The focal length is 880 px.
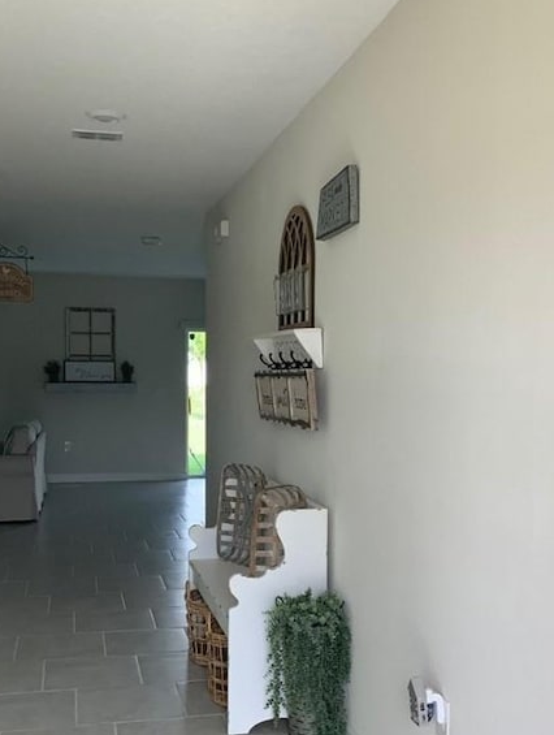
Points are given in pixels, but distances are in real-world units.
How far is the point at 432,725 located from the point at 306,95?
251cm

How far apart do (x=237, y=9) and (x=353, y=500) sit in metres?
1.68

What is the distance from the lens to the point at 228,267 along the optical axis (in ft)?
18.9

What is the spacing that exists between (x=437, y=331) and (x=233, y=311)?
318cm

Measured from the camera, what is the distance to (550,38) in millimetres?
1930

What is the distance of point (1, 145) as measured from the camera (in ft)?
15.0

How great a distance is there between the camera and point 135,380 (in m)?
11.2

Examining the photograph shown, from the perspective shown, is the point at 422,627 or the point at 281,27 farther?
the point at 281,27

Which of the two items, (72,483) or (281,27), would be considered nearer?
(281,27)

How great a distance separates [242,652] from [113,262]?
688cm

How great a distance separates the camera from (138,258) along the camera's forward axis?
9128mm

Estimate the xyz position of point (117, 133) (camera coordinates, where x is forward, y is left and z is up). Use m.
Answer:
(4.30, 0.75, 1.10)

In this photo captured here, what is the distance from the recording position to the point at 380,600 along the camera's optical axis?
2894 mm

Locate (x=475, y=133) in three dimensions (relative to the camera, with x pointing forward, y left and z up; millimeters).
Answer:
(2282, -500, 586)

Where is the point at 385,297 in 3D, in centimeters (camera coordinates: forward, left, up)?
(290, -35, 23)

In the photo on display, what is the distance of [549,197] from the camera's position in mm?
1920

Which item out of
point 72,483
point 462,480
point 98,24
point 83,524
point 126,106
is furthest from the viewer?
point 72,483

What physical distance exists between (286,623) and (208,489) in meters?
3.30

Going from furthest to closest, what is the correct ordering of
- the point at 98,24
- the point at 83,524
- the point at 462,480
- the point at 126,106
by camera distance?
the point at 83,524, the point at 126,106, the point at 98,24, the point at 462,480

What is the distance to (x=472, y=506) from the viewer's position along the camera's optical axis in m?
2.24

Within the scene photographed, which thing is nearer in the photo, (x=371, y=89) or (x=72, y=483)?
(x=371, y=89)

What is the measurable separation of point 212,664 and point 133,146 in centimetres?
256

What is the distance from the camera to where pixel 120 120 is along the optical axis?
408 centimetres
